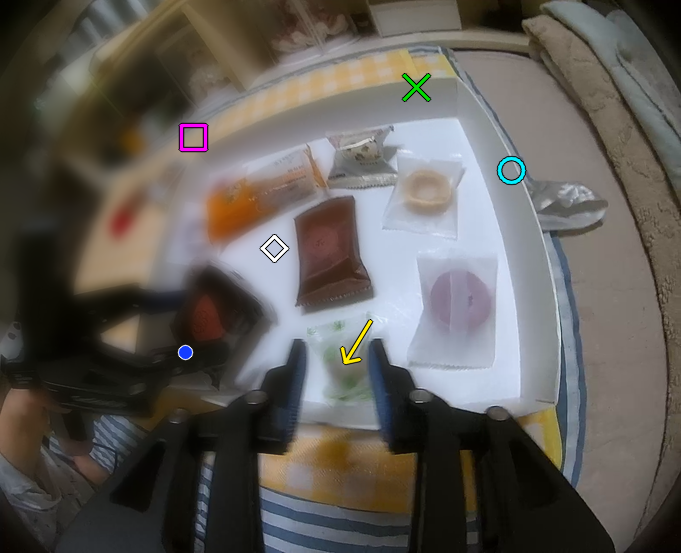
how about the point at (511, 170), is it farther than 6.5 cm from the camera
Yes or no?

yes

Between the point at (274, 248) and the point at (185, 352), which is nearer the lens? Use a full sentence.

Out of the point at (185, 352) and the point at (274, 248), closest to the camera is the point at (185, 352).

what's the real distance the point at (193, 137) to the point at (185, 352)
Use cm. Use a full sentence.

Taking depth into account, the point at (193, 137) and the point at (185, 352) are 42.6 cm apart.

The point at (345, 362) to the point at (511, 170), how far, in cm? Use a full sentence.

The actual distance between the point at (345, 362) and the point at (511, 170) is close to 16.1 cm.

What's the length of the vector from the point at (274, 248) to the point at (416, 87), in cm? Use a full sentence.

Going straight from the point at (274, 248) to the point at (416, 87) covers 20.3 cm.

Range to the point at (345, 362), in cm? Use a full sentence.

From the look of it, the point at (345, 362) is 14.8 cm from the camera.

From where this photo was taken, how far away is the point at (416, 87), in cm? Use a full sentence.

The distance from the camera to the point at (416, 87) comes out to 19.2 cm.

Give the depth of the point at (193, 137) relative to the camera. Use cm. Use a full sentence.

Relative to the camera, the point at (193, 137) sits at a depth of 38.3 cm.

